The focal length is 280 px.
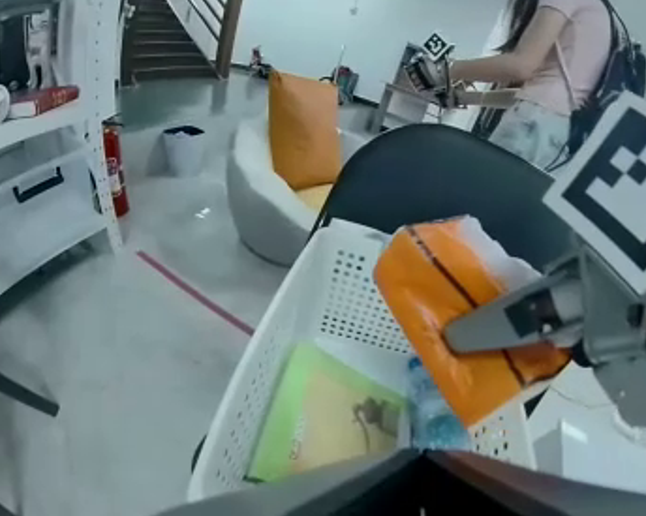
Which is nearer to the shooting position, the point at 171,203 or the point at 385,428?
the point at 385,428

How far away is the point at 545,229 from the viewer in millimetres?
320

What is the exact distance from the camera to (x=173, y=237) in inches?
53.17

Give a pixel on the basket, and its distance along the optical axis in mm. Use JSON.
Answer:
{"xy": [260, 372], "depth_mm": 248}

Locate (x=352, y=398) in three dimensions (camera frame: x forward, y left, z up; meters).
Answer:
(0.311, -0.028, -0.166)

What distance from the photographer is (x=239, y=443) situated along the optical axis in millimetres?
209

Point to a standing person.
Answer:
[558, 34]

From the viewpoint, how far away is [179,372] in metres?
0.839

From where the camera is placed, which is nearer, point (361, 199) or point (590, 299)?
point (590, 299)

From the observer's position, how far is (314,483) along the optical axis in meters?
0.072

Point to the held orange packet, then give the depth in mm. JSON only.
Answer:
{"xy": [434, 299], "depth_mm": 189}

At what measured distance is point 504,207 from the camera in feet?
1.136

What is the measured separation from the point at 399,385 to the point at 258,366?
0.291 meters

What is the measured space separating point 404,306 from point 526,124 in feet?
2.417

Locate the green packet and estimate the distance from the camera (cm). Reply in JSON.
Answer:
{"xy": [314, 423], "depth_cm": 26.7}

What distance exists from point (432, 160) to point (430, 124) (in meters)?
0.055

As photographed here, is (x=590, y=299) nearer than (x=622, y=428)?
Yes

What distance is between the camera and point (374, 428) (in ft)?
0.978

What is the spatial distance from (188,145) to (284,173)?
2.689ft

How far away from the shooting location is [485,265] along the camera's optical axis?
0.570 feet

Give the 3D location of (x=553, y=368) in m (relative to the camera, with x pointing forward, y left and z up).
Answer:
(0.126, -0.139, -0.066)
